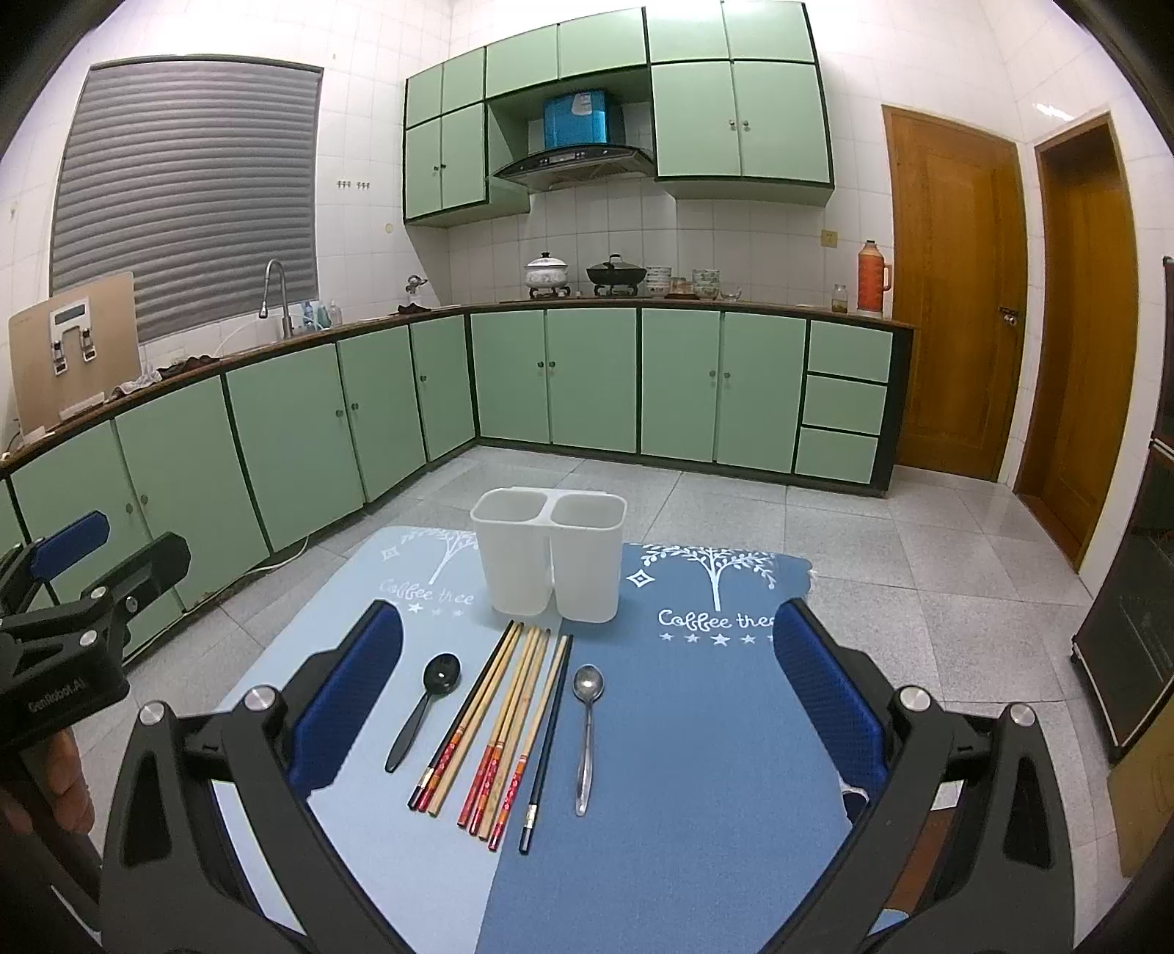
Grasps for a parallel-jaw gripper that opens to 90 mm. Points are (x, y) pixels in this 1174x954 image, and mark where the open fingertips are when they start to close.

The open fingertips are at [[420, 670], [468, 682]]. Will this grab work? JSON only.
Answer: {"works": true}

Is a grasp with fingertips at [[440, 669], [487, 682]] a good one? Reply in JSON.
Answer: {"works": false, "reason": "finger_hits_object"}

